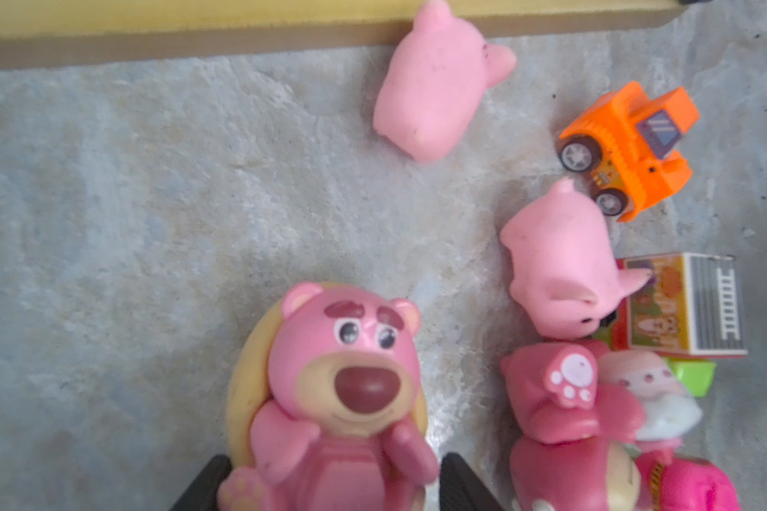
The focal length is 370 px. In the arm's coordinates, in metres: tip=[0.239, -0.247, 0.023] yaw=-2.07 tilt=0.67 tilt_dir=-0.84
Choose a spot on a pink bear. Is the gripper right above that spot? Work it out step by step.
Pink bear: pixel (348, 392)
Where the gripper would land: (333, 475)
Gap right in the image ~ -0.003 m
Gap up in the image ~ 0.022 m
Image right, in the arm's axes = (cos(yaw), sin(yaw)) = (cos(-2.07), sin(-2.07)) = (-0.479, -0.878)
Image up, in the arm's axes = (-sin(yaw), cos(yaw)) = (0.878, -0.479)
Move = gap right * image right + gap up * image up = -0.003 * (-0.479, -0.878) + 0.022 * (0.878, -0.479) = (0.021, -0.008) m
Goal = tip + move = (0.239, -0.247) + (0.021, -0.008) = (0.260, -0.255) m
Distance to move = sqrt(0.021**2 + (-0.008)**2) = 0.022 m
Lined up (within 0.02 m)? 0.022 >= 0.02, so no
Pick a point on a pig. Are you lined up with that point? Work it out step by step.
Pig: pixel (557, 263)
Where the gripper would land: (333, 475)
Gap right in the image ~ 0.070 m
Gap up in the image ~ 0.053 m
Image right, in the arm's axes = (cos(yaw), sin(yaw)) = (cos(-2.07), sin(-2.07)) = (-0.479, -0.878)
Image up, in the arm's axes = (-sin(yaw), cos(yaw)) = (0.878, -0.479)
Move = gap right * image right + gap up * image up = 0.070 * (-0.479, -0.878) + 0.053 * (0.878, -0.479) = (0.013, -0.087) m
Goal = tip + move = (0.239, -0.247) + (0.013, -0.087) = (0.252, -0.334) m
Distance to move = sqrt(0.013**2 + (-0.087)**2) = 0.088 m
Lined up (within 0.02 m)? 0.088 >= 0.02, so no
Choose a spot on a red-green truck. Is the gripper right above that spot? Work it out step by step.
Red-green truck: pixel (680, 302)
Where the gripper would land: (333, 475)
Gap right in the image ~ 0.101 m
Gap up in the image ~ 0.042 m
Image right, in the arm's axes = (cos(yaw), sin(yaw)) = (cos(-2.07), sin(-2.07)) = (-0.479, -0.878)
Image up, in the arm's axes = (-sin(yaw), cos(yaw)) = (0.878, -0.479)
Move = gap right * image right + gap up * image up = 0.101 * (-0.479, -0.878) + 0.042 * (0.878, -0.479) = (-0.012, -0.109) m
Goal = tip + move = (0.239, -0.247) + (-0.012, -0.109) = (0.227, -0.356) m
Distance to move = sqrt((-0.012)**2 + (-0.109)**2) = 0.110 m
Lined up (within 0.02 m)? 0.110 >= 0.02, so no
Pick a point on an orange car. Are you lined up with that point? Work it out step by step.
Orange car: pixel (628, 150)
Where the gripper would land: (333, 475)
Gap right in the image ~ 0.109 m
Gap up in the image ~ 0.095 m
Image right, in the arm's axes = (cos(yaw), sin(yaw)) = (cos(-2.07), sin(-2.07)) = (-0.479, -0.878)
Image up, in the arm's axes = (-sin(yaw), cos(yaw)) = (0.878, -0.479)
Move = gap right * image right + gap up * image up = 0.109 * (-0.479, -0.878) + 0.095 * (0.878, -0.479) = (0.031, -0.141) m
Goal = tip + move = (0.239, -0.247) + (0.031, -0.141) = (0.270, -0.388) m
Distance to move = sqrt(0.031**2 + (-0.141)**2) = 0.144 m
Lined up (within 0.02 m)? 0.144 >= 0.02, so no
